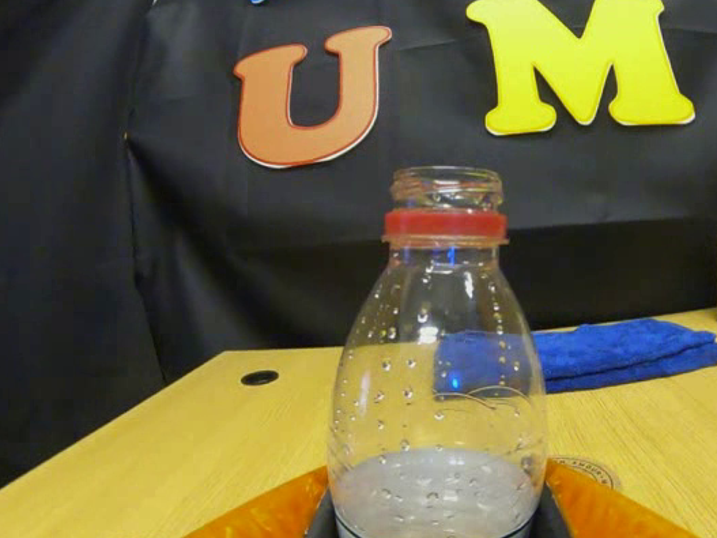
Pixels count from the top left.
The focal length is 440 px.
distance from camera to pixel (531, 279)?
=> The camera is 60.5 cm from pixel (531, 279).
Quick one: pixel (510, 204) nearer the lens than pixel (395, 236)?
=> nope
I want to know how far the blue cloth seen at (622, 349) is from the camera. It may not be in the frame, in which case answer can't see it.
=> Somewhere near 40.7 cm.
